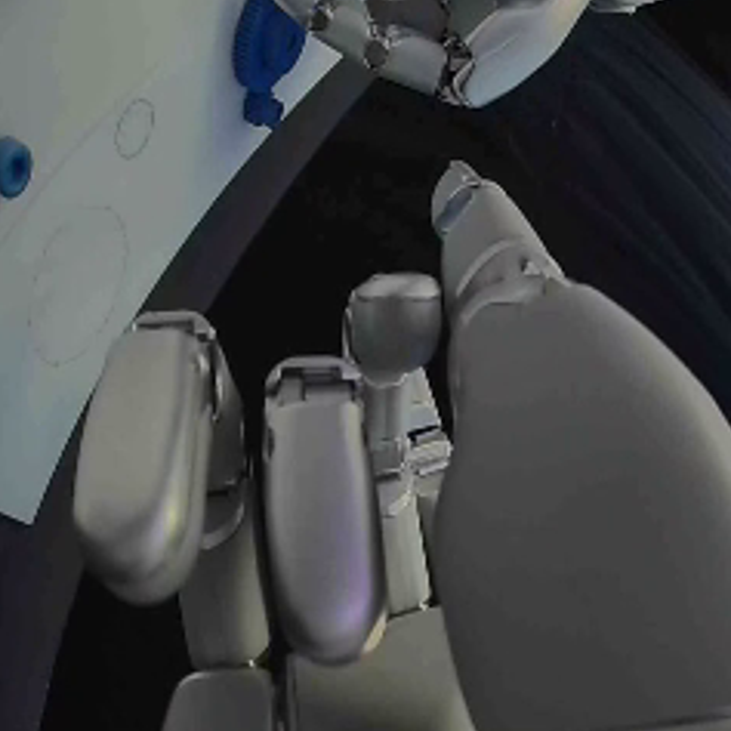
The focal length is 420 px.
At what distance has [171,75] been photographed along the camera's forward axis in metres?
0.226

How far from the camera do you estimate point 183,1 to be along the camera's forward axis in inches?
7.87

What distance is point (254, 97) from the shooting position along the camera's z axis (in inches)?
11.88

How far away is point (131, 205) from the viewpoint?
0.814ft

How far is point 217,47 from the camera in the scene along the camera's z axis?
0.248 metres

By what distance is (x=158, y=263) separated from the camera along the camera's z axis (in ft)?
0.995

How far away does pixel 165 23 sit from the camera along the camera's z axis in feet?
0.647

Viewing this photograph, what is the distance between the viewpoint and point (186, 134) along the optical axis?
0.268 m
